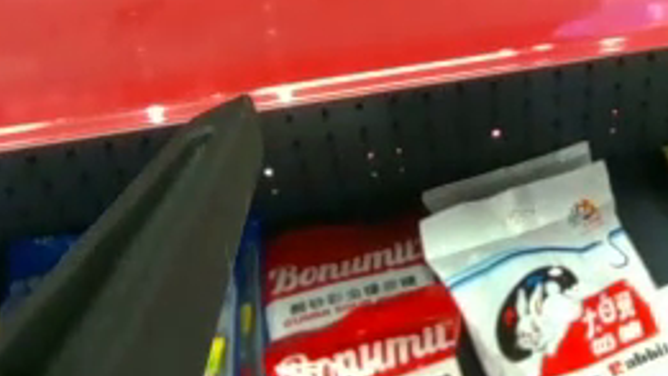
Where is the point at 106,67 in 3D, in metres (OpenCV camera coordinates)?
(-0.046, -0.025, 0.191)

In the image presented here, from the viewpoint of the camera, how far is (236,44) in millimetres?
189

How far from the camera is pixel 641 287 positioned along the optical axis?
53.4cm

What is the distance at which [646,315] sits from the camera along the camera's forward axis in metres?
0.523

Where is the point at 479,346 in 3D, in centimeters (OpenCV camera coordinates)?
(9.5, 10.3, 54.1)

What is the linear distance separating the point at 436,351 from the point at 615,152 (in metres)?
0.248

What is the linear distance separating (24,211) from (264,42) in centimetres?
50.5

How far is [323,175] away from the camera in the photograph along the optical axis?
0.656 m

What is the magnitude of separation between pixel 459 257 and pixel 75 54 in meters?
0.408

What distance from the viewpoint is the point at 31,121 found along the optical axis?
196 mm

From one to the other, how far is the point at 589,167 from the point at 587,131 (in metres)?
0.070

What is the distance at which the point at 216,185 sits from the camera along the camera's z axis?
120 millimetres

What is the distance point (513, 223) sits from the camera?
0.572m

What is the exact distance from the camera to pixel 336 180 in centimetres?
65.8

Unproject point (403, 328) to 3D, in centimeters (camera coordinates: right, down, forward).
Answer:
(4.6, 9.0, 54.5)

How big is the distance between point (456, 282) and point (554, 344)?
0.250ft

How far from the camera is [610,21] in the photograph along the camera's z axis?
0.186 m
